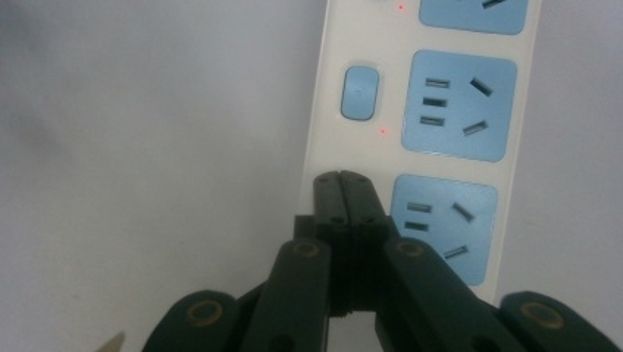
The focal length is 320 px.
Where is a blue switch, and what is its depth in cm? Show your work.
Position in the image: (360, 93)
Edge pixels: (356, 120), (363, 66)
Size in the image = sqrt((363 - 356)^2 + (120 - 66)^2) = 54 px
True size ≈ 1.9 cm
Depth = focal length * true size / size in the image = 320 * 1.9 / 54 = 11.3 cm
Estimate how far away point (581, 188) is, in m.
0.133
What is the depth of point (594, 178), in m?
0.133
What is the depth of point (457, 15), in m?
0.108
